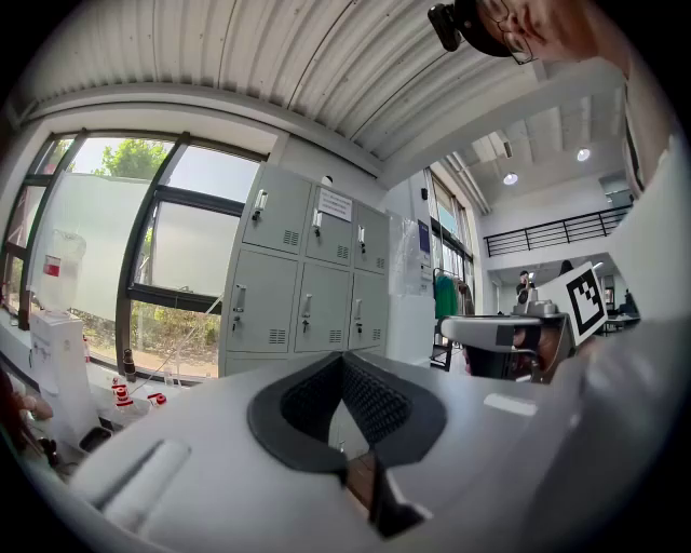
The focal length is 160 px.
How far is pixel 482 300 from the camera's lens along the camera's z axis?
167.69 inches

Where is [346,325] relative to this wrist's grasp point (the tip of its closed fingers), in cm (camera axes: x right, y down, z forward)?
(0.8, 22.1, 73.8)

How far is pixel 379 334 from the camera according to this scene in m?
0.974

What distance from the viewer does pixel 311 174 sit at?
1.356 m

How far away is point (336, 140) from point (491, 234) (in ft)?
22.542

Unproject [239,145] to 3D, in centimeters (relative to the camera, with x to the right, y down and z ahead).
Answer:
(-104.2, -130.1, 121.3)

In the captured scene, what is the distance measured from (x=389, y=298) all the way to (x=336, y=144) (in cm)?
158.6

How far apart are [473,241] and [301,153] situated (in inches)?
240.46

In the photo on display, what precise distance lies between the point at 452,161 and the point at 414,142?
3.623m

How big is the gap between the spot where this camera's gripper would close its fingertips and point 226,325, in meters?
0.658

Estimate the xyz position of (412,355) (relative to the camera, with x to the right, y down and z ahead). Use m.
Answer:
(0.510, 0.595, 1.062)

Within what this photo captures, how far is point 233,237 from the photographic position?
1.227 meters

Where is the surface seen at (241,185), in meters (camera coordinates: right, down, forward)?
(-0.958, -0.844, 1.279)

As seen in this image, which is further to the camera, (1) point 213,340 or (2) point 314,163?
(2) point 314,163

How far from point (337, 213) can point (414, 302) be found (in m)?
0.801

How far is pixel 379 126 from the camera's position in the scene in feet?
4.354

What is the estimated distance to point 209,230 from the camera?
1.123 m

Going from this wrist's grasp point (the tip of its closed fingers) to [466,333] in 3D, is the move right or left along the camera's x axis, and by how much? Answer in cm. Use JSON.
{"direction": "right", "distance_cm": 11.8}

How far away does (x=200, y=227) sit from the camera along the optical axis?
1079mm

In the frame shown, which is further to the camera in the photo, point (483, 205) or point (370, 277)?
point (483, 205)

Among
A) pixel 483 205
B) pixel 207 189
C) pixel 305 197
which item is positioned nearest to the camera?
pixel 305 197

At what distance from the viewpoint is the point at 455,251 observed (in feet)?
12.595

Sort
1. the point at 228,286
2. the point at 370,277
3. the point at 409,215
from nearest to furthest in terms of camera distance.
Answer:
the point at 228,286, the point at 370,277, the point at 409,215

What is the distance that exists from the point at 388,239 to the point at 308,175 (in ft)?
3.080

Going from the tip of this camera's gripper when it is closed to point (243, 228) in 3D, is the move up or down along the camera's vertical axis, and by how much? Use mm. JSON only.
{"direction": "up", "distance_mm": 251}

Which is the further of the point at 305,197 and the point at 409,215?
the point at 409,215

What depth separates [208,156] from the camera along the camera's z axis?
1.107 metres
